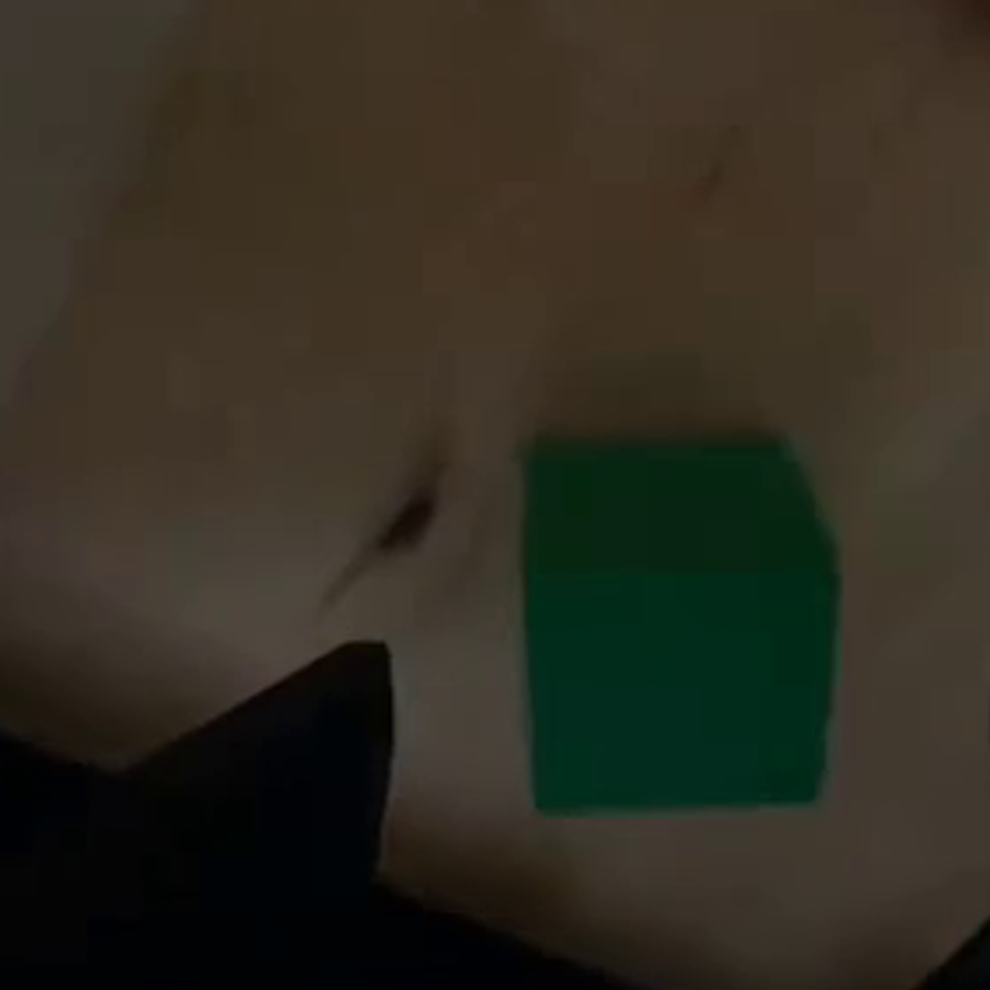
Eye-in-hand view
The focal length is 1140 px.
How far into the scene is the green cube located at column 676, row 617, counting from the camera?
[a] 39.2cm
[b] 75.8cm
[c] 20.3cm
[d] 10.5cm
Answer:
d
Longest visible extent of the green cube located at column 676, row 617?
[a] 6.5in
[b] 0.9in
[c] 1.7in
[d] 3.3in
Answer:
c
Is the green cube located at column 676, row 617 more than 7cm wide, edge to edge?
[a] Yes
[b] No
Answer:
b
